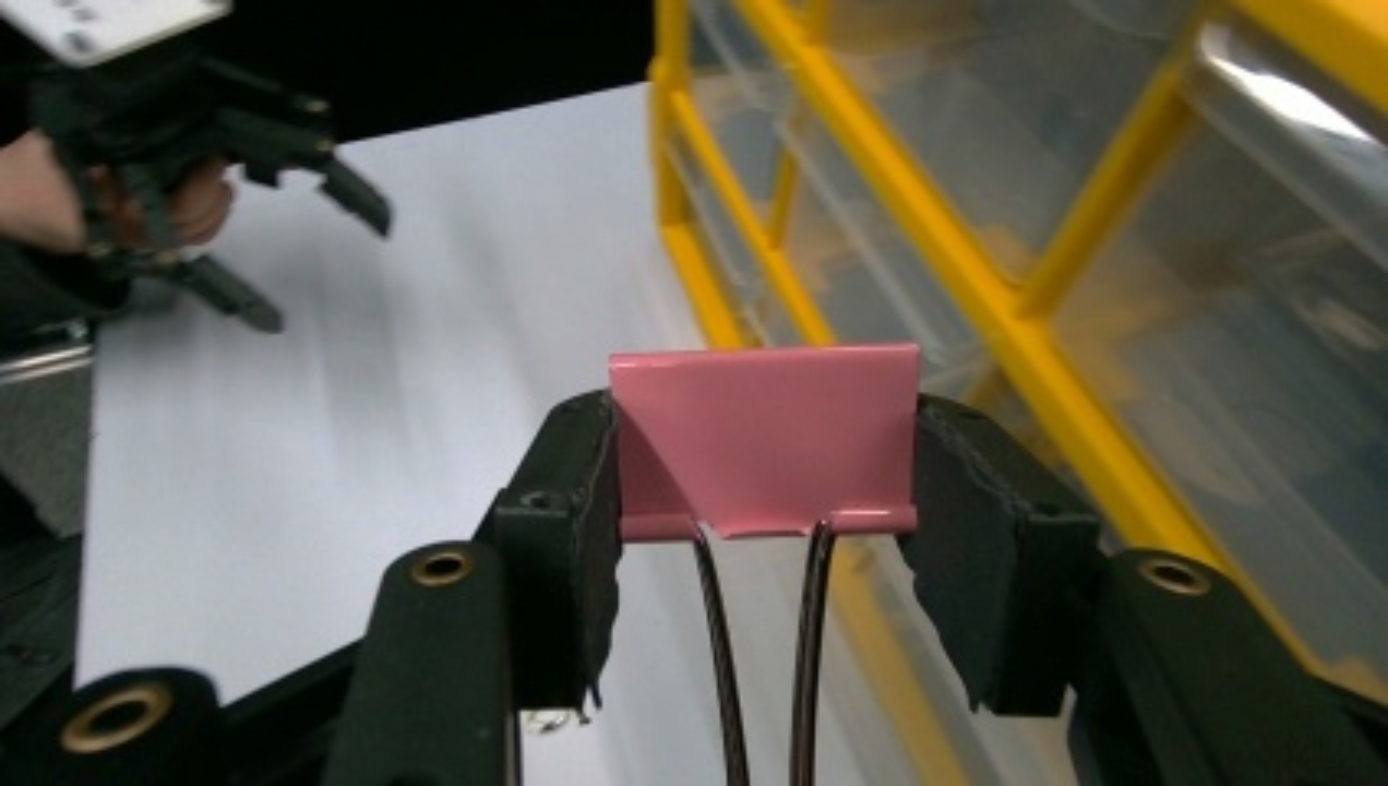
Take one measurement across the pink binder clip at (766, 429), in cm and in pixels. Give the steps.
Real span ≈ 2.5 cm
Endpoints: (764, 352), (770, 535)
Span in pixels = √((770 - 764)² + (535 - 352)²) = 183 px
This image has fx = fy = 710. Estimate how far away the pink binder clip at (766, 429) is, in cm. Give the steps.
Distance from the camera = focal length × real span / span in pixels = 710 × 2.5 / 183 = 9.7 cm
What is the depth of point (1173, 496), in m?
0.151
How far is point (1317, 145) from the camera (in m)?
0.100
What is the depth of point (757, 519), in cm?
9.6
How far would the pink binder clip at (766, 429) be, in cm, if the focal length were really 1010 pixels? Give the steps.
Distance from the camera = focal length × real span / span in pixels = 1010 × 2.5 / 183 = 13.8 cm
